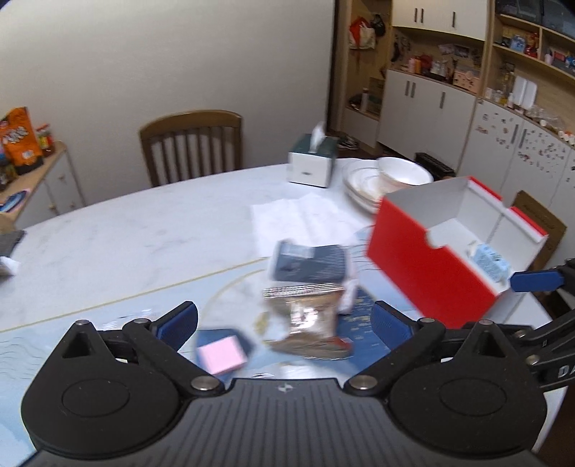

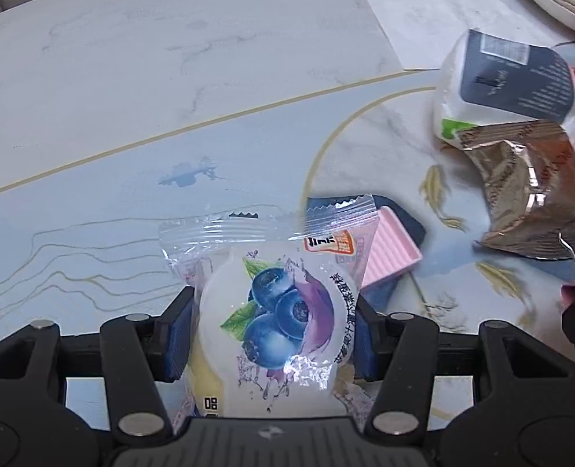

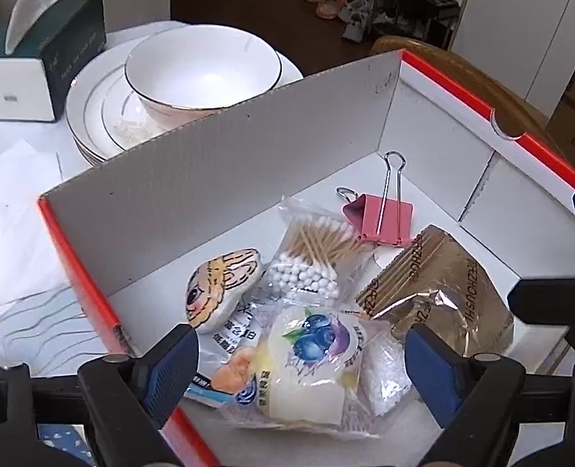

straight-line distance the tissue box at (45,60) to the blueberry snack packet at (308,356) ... 33.4 cm
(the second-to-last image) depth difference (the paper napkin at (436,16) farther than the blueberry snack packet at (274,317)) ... 23.6 cm
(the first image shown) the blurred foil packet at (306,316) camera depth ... 27.5 cm
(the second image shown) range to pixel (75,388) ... 19.5 cm
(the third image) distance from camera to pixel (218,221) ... 33.5 cm
